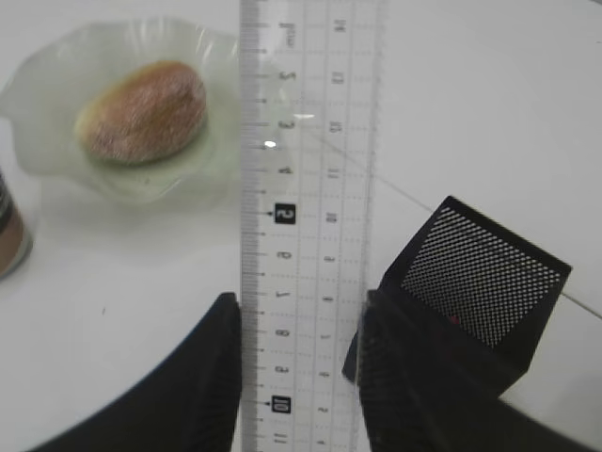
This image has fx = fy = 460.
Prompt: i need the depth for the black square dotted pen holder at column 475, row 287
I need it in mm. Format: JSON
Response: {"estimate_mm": 266}

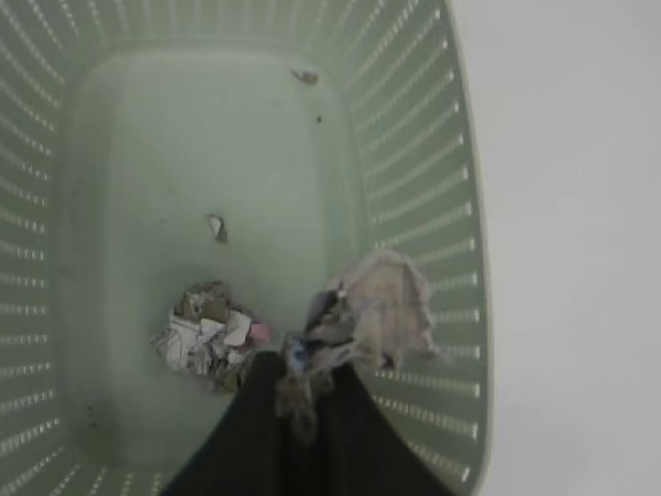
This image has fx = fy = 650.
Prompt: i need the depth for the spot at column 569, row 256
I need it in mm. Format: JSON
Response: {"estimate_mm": 302}

